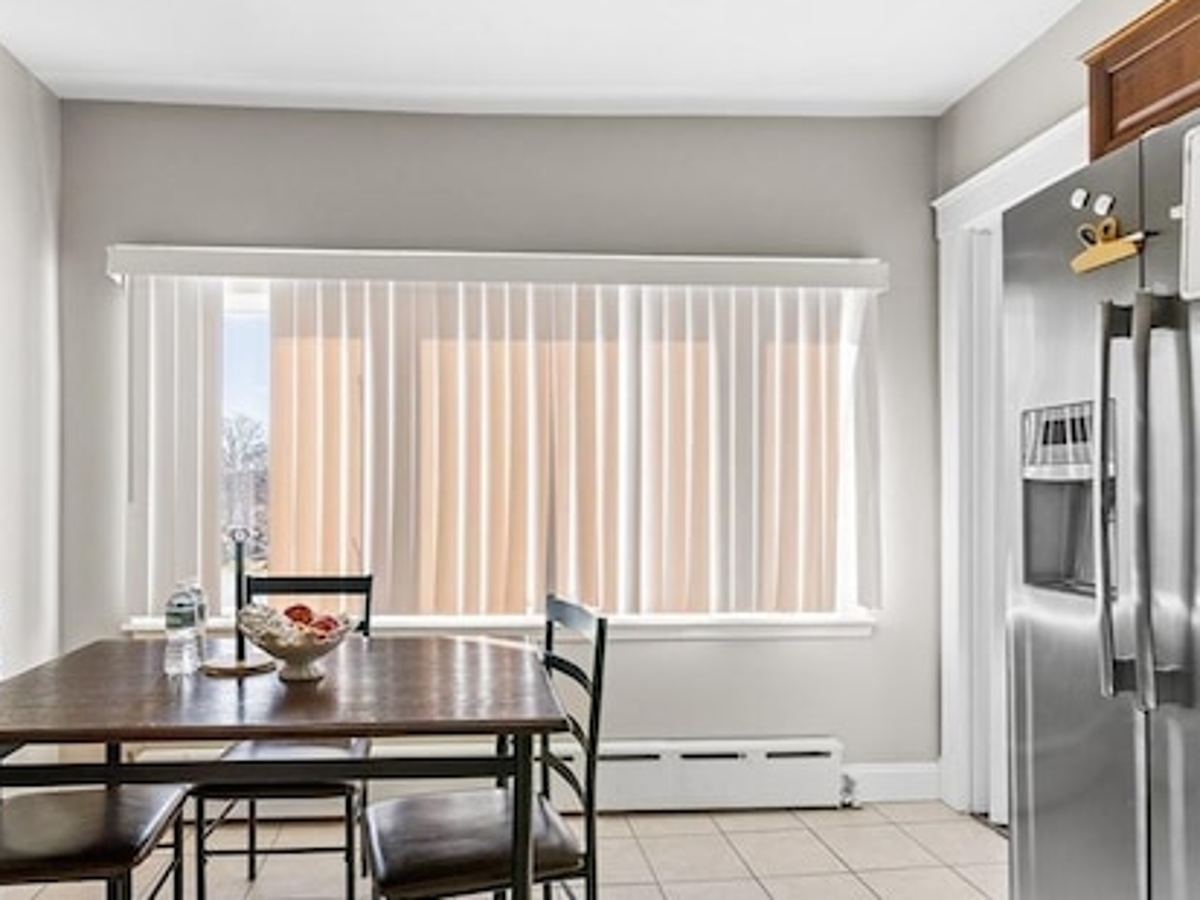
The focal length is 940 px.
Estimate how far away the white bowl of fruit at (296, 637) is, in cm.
209.2
